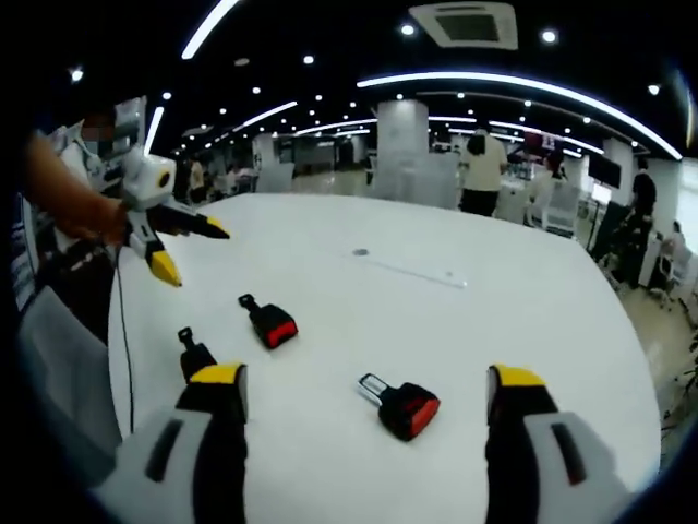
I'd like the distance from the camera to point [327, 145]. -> about 18.7 ft
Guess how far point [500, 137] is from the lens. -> about 14.8 ft
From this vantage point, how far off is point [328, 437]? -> about 0.6 ft
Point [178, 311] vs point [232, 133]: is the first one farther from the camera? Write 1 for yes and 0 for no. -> 0
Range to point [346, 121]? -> about 17.6 ft
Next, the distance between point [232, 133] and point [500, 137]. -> about 24.2 ft
